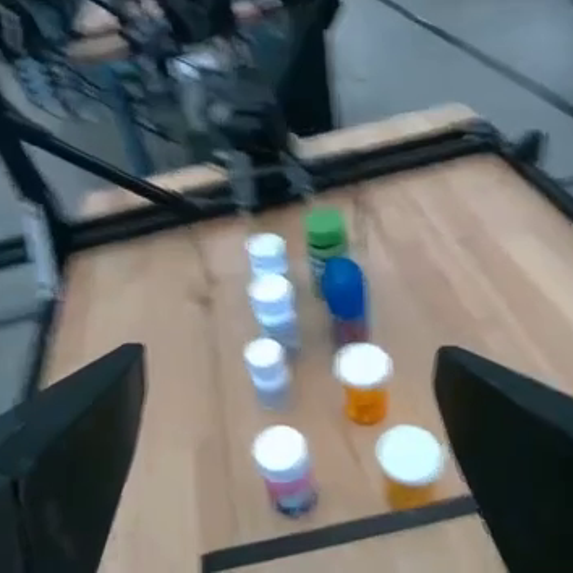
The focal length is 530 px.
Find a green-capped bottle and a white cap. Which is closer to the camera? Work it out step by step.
Green-capped bottle: pixel (324, 219), depth ~ 57.1 cm
White cap: pixel (411, 454), depth ~ 38.0 cm
Comparison: 38.0 < 57.1
Answer: white cap
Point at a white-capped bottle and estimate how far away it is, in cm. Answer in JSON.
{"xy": [264, 352], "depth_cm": 47.9}
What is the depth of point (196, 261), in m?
0.800
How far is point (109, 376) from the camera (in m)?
0.087
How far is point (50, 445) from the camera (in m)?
0.065
